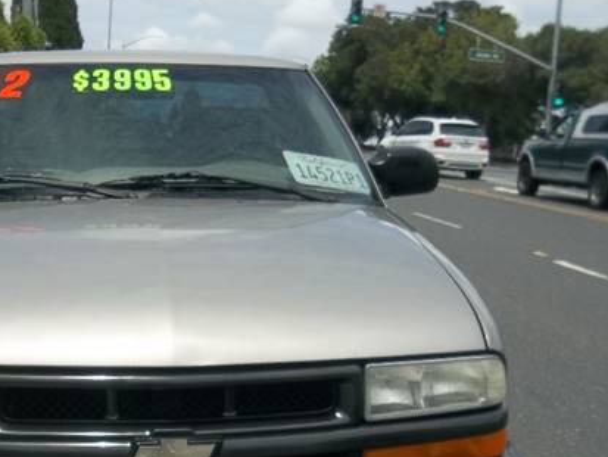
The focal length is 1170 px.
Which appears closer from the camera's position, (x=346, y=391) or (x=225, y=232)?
(x=346, y=391)

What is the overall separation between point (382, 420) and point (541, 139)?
2241 centimetres

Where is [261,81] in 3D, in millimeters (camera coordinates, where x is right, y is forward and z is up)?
(-164, 4524, 557)

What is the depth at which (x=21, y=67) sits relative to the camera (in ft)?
14.4

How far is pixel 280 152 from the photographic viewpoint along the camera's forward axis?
13.8 feet

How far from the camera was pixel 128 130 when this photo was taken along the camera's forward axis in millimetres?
4138

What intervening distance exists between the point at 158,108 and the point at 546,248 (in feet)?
34.0

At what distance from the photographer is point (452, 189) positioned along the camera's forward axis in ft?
87.2

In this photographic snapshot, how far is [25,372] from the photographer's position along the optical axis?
252 centimetres

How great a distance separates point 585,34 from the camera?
244ft

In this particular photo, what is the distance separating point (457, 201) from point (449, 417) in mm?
19581

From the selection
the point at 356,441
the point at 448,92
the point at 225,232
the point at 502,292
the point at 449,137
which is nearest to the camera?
the point at 356,441

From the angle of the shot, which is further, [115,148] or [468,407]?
[115,148]

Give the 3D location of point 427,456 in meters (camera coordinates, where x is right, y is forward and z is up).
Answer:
(0.29, 2.78, -0.54)

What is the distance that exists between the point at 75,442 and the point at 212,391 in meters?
0.32

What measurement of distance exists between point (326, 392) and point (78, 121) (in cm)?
181

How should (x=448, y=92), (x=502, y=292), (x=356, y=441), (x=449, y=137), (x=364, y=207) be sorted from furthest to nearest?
1. (x=448, y=92)
2. (x=449, y=137)
3. (x=502, y=292)
4. (x=364, y=207)
5. (x=356, y=441)

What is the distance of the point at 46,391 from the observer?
2.56 m

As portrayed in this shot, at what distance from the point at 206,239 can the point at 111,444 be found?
856mm

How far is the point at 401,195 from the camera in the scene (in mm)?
5163

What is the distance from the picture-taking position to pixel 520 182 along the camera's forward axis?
2553cm

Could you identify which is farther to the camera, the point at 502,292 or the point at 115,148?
the point at 502,292

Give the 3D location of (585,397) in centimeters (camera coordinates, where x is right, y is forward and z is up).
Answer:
(151, 638, -91)
